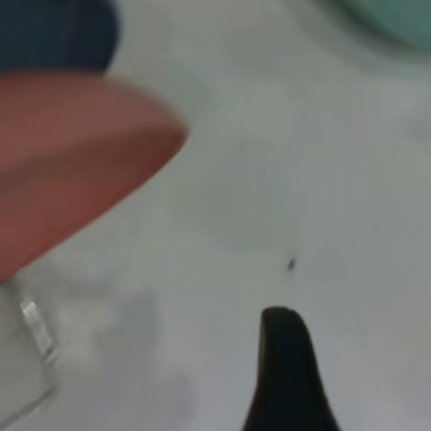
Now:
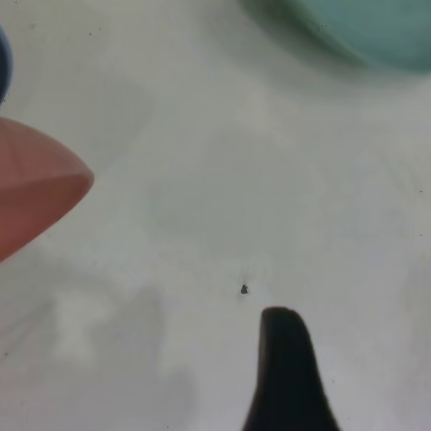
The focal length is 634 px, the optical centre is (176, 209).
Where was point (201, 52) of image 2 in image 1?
[257, 48]
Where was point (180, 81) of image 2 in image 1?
[238, 74]
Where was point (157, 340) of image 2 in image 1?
[217, 303]
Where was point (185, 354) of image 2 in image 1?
[242, 317]
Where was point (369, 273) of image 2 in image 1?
[409, 250]
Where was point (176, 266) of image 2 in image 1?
[234, 238]
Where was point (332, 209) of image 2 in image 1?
[375, 191]
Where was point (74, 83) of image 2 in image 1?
[146, 75]
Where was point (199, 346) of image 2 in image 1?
[255, 310]
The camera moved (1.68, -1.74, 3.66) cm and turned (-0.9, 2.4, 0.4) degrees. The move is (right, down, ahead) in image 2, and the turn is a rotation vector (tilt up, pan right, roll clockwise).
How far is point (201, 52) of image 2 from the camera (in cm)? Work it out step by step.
Same point in image 1: (257, 48)
Lens distortion: small
With the camera's turn undone = (257, 48) rotated by (0.9, -2.4, -0.4) degrees = (229, 38)
Disparity in x = 229 − 201 = 28 px
Pixels from centre = 229 − 176 = 53 px
Depth = (focal length × move right − pixels from centre × move ahead) / disparity = (634 × 1.68 − 53 × 3.66) / 28 = (1065.12 − 193.98) / 28 = 871.14 / 28 = 31.1 cm
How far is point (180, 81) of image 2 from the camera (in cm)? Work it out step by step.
Same point in image 1: (238, 74)
Lens distortion: small
With the camera's turn undone = (238, 74) rotated by (0.9, -2.4, -0.4) degrees = (210, 64)
Disparity in x = 210 − 180 = 30 px
Pixels from centre = 210 − 176 = 34 px
Depth = (focal length × move right − pixels from centre × move ahead) / disparity = (634 × 1.68 − 34 × 3.66) / 30 = (1065.12 − 124.44) / 30 = 940.68 / 30 = 31.4 cm
